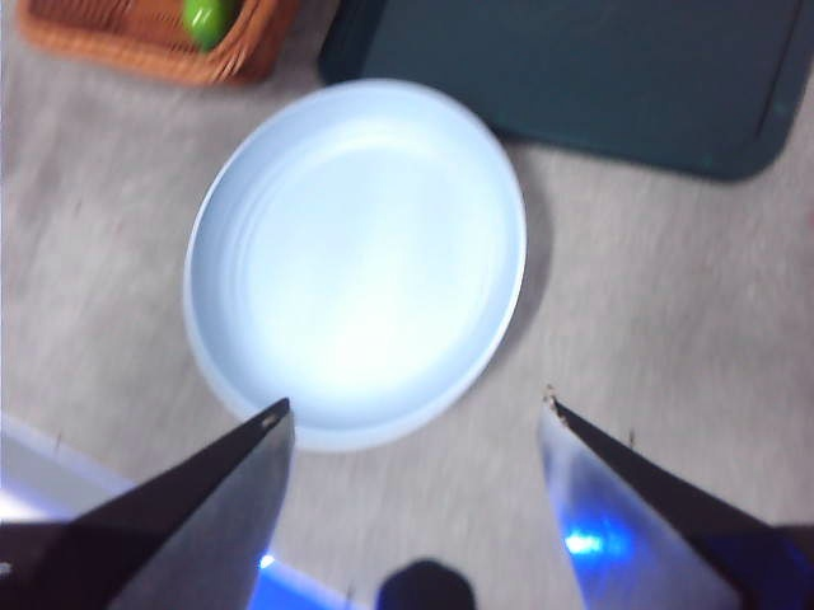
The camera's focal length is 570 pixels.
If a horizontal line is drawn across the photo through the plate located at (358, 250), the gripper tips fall below it.
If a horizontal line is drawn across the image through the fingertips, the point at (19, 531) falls below it.
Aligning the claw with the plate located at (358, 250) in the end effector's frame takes 4 cm to the left and 2 cm down.
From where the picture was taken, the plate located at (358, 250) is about 33 cm away.
